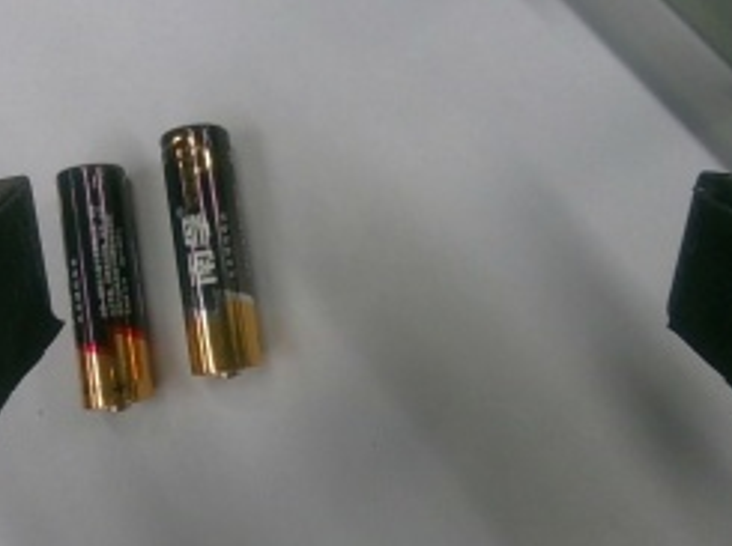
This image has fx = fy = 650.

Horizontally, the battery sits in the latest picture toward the left.
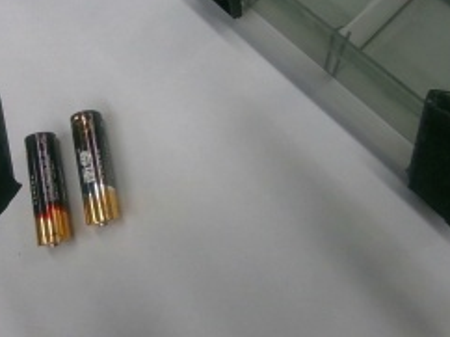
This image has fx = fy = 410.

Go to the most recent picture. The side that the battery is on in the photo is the left.
